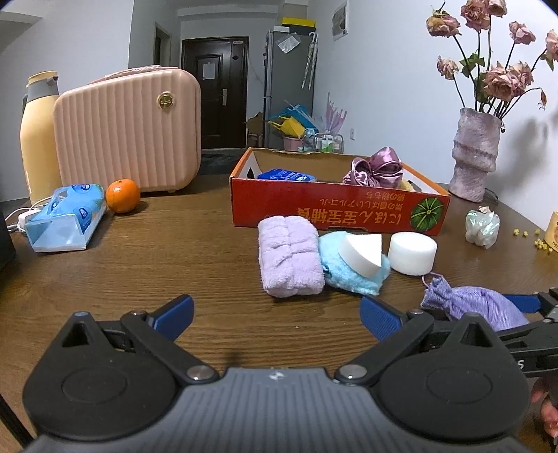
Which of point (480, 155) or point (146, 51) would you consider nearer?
point (480, 155)

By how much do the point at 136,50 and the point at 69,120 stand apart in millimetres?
2590

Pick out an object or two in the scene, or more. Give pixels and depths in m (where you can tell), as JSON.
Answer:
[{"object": "yellow flask", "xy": [37, 136]}, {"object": "red cardboard box", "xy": [335, 211], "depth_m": 0.345}, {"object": "white round sponge", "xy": [412, 253], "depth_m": 0.258}, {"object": "pink suitcase", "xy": [129, 129], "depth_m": 0.381}, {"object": "light blue fluffy cloth", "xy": [352, 268], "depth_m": 0.232}, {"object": "blue tissue pack", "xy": [66, 218], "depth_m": 0.258}]

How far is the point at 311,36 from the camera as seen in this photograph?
2334mm

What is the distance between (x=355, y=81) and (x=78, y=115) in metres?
1.842

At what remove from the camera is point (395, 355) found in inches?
2.59

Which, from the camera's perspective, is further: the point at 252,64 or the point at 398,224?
the point at 252,64

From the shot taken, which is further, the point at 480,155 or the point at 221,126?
the point at 221,126

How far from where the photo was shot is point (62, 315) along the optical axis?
0.603 feet

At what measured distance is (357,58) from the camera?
60.49 inches

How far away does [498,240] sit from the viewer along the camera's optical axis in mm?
361

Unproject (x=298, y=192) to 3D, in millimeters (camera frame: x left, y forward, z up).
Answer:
(-26, 332, 52)

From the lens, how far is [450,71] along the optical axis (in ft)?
1.512

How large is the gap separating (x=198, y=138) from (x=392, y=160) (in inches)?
14.59

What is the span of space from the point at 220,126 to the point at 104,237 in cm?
453.8

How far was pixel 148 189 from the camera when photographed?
44.2 cm

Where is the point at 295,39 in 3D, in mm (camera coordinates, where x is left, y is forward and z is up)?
(-200, 2345, 2171)

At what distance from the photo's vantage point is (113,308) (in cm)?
20.7
